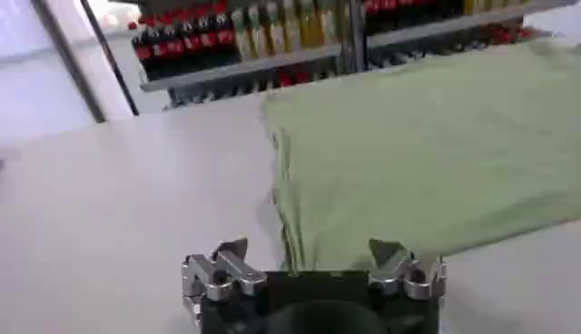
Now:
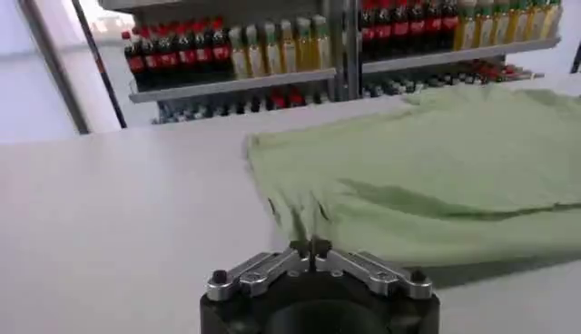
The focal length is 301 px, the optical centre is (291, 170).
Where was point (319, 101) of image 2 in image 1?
[325, 76]
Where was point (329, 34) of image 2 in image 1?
[333, 9]
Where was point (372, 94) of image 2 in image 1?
[380, 67]
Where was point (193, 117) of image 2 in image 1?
[203, 101]
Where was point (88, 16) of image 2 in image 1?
[95, 10]
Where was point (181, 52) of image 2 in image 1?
[186, 38]
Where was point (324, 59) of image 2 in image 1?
[329, 35]
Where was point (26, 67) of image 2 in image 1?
[43, 64]
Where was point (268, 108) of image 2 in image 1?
[275, 86]
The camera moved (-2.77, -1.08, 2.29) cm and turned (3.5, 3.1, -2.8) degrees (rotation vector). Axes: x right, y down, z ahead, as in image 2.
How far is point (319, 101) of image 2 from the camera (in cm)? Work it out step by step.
Match in image 1: (325, 76)
Lens distortion: small
With the camera's turn undone = (325, 76) rotated by (-3.5, -3.1, 2.8) degrees = (312, 98)
Disparity in x = 312 - 319 = -7 px, too small to triangulate
Estimated depth: about 143.4 cm
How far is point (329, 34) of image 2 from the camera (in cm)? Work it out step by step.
Match in image 1: (333, 9)
Lens distortion: small
With the camera's turn undone = (333, 9) rotated by (-3.5, -3.1, 2.8) degrees = (323, 35)
Disparity in x = 323 - 329 = -6 px, too small to triangulate
Estimated depth: about 125.1 cm
